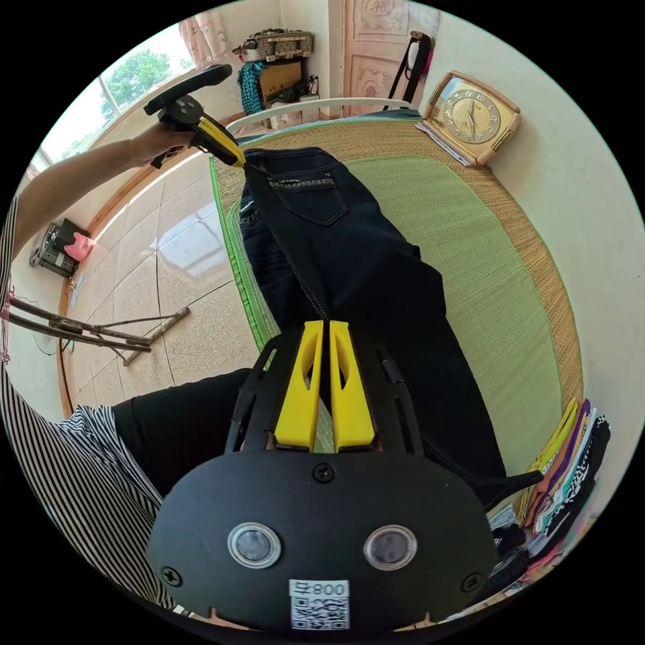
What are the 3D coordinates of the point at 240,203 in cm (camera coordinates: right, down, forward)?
(-24.9, -36.4, 44.4)

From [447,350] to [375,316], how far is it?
0.185m

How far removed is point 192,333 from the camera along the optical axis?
106.1 centimetres

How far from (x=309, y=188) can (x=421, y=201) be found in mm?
350

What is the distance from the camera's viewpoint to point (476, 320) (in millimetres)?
413

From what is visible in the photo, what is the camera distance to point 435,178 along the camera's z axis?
49.3 cm

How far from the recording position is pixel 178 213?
1263 millimetres

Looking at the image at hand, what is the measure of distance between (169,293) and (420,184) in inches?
64.75

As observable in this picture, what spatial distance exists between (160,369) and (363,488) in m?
1.541

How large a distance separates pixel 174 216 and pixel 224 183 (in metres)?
1.472

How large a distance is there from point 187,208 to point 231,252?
165.1 cm

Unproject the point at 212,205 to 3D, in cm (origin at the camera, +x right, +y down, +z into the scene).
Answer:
(-98.8, -107.0, 125.4)

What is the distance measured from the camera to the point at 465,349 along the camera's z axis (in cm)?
40.1

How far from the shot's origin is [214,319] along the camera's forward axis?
107.8 centimetres

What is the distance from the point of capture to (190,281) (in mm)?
1132

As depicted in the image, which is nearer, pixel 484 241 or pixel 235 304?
pixel 484 241

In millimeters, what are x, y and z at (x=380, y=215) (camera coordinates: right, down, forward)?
(136, -292, 421)

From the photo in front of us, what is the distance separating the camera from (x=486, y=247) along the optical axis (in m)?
0.446

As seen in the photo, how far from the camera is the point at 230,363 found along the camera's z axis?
1027 millimetres

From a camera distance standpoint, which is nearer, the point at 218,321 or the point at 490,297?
the point at 490,297

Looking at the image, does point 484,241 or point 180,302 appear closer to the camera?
point 484,241
